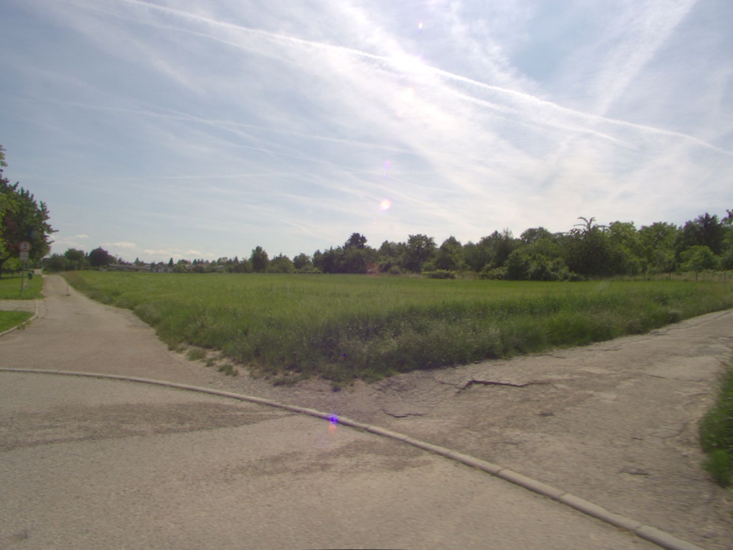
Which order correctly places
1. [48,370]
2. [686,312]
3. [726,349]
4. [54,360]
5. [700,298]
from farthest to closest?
[700,298], [686,312], [726,349], [54,360], [48,370]

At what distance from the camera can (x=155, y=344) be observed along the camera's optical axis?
10.7m

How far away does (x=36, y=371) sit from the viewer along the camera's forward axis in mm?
7501

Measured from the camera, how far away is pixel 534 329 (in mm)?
8984

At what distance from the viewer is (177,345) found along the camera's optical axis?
10099mm

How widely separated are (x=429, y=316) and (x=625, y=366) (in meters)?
3.47

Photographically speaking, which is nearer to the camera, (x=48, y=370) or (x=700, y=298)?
(x=48, y=370)

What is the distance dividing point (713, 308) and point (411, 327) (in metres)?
15.2

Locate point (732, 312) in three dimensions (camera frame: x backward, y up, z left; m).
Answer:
(-17.76, -1.41, -14.18)

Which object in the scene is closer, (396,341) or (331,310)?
(396,341)

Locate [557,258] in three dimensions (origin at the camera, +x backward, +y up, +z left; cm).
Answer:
(-7612, 265, -3193)

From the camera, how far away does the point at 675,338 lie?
10485 millimetres

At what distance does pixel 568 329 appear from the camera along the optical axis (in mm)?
9735

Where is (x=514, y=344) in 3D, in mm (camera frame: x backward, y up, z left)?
(-8271, -1227, -2703)

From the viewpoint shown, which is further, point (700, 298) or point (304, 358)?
point (700, 298)

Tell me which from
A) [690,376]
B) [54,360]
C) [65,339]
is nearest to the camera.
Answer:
[690,376]

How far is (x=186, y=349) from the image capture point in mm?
9803

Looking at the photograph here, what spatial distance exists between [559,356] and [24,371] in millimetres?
9307

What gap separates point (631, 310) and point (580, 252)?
58703 millimetres

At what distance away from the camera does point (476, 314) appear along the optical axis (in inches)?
365

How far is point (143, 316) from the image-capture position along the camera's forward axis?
1775cm

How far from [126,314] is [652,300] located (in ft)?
63.3

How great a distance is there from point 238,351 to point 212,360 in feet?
1.67
